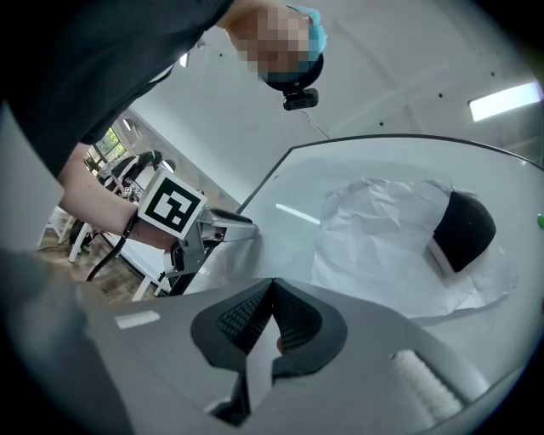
Prompt: How far is the spot at pixel column 384, row 176 from where the picture was taken?
A: 20 centimeters
B: 11 centimeters
Response: A

Prompt: Between the spot at pixel column 219, row 119 and the spot at pixel column 244, row 245, which is further from where the shot was taken?
A: the spot at pixel column 244, row 245
B: the spot at pixel column 219, row 119
Response: B

Prompt: Please tell me the depth of the spot at pixel column 219, row 143 as seen from the camera.
A: 260 centimeters
B: 126 centimeters
Response: A

